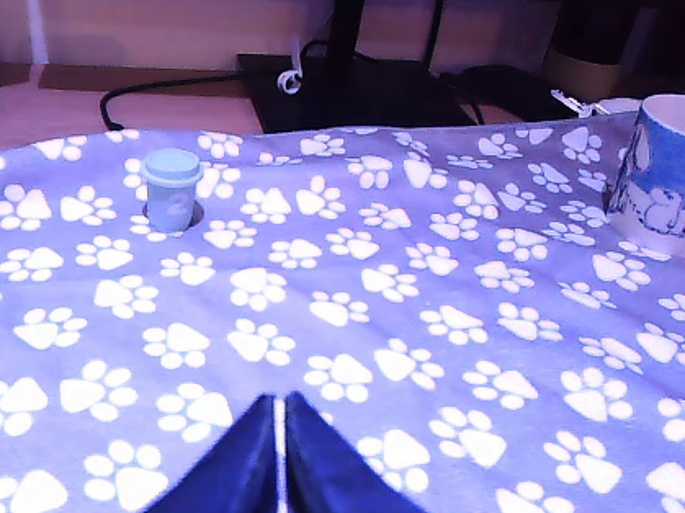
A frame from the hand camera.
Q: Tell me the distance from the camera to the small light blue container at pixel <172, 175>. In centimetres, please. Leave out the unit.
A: 38.7
